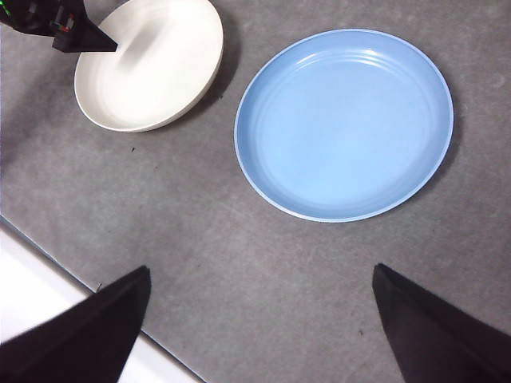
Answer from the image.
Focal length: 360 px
If the blue plate seen at (x=343, y=131) were nudged toward the picture's centre line, which way would it travel, right or left?
left
If a hook dragged the blue plate seen at (x=343, y=131) horizontally until it reached the nearer side edge of the picture, would it move right or left?
right
